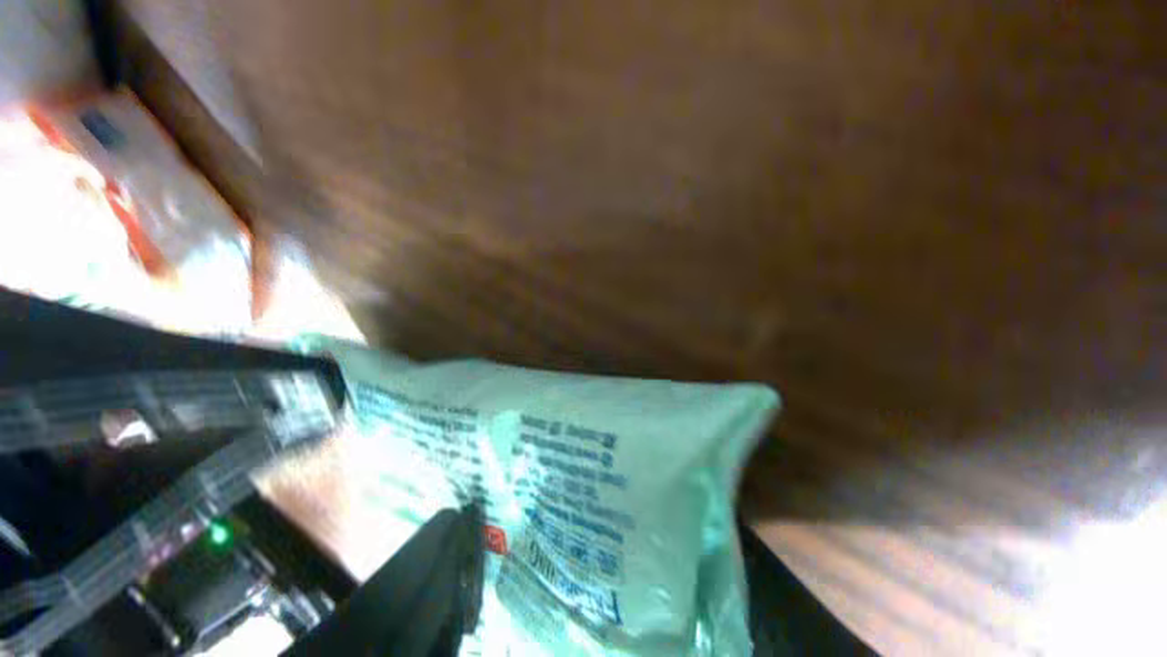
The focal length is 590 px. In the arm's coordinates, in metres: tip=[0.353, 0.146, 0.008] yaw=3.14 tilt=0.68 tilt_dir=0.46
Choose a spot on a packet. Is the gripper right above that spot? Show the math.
Packet: pixel (584, 484)
Going straight down, the gripper lands at: (576, 543)
Gap right in the picture ≈ 0.001 m
Gap up in the picture ≈ 0.018 m
Picture right, in the arm's axes = (cos(yaw), sin(yaw)) = (cos(3.14), sin(3.14)) = (-1.000, 0.002)
Picture up, in the arm's axes = (-sin(yaw), cos(yaw)) = (-0.002, -1.000)
Move = gap right · picture right + gap up · picture up = 0.001 · (-1.000, 0.002) + 0.018 · (-0.002, -1.000) = (-0.001, -0.018) m
Goal = tip + move = (0.353, 0.146) + (-0.001, -0.018) = (0.352, 0.128) m
Length of the move = √((-0.001)² + (-0.018)²) = 0.018 m
Lined up (within 0.02 m)? 0.018 < 0.02, so yes
